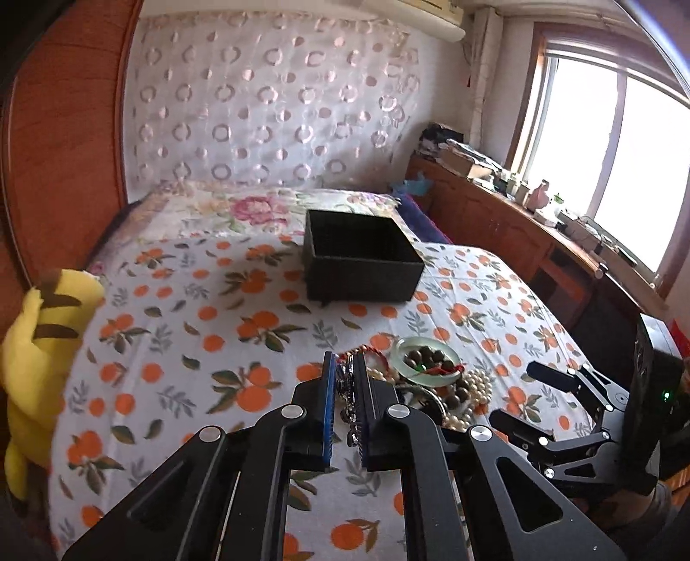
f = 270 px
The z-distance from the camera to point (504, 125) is 1.509 m.
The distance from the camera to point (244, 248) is 0.353 m.
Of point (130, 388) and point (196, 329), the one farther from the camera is point (196, 329).
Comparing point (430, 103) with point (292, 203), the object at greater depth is point (430, 103).
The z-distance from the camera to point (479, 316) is 0.329 m.
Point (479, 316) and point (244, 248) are 0.341 m apart.
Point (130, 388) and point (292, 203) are 1.142 m apart.
